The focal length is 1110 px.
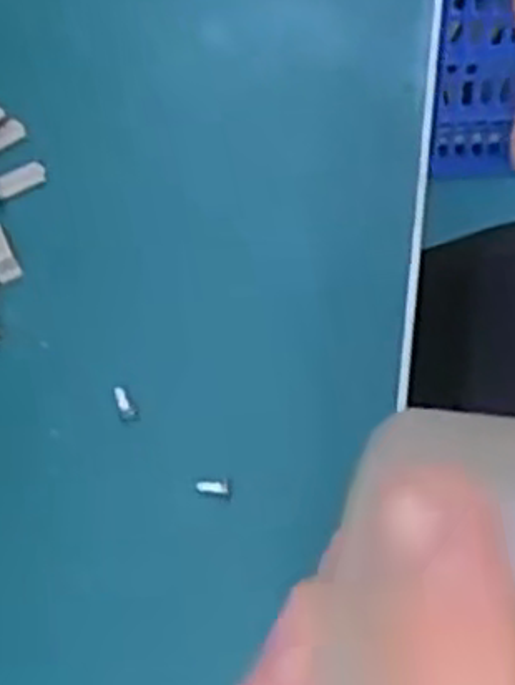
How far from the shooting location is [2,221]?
0.225m

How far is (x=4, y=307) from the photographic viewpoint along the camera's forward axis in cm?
22.0

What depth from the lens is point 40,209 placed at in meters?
0.226

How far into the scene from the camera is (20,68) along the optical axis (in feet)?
0.774

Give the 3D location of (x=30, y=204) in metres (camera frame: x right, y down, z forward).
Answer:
(-0.044, -0.027, 0.226)

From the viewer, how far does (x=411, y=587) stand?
0.301 ft

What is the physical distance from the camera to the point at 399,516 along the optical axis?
97 millimetres

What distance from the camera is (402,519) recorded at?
0.096 meters

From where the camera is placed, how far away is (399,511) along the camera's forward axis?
9.7 centimetres

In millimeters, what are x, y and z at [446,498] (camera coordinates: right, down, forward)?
(16, 14, 96)

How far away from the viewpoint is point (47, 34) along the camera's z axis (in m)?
0.239
